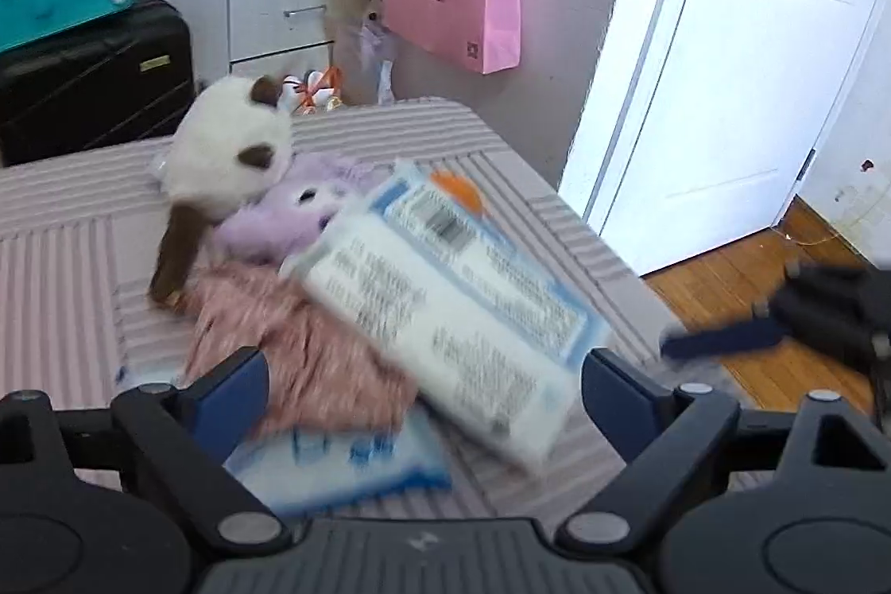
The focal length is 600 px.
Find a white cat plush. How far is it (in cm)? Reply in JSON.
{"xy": [225, 157], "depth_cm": 29.2}
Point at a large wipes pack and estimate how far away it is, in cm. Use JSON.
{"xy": [447, 300], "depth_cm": 25.7}
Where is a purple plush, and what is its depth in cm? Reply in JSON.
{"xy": [290, 208], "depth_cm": 28.4}
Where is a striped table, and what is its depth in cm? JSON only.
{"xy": [50, 237], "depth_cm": 29.4}
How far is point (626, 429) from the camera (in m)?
0.118
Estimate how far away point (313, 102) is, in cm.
124.0
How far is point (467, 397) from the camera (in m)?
0.228
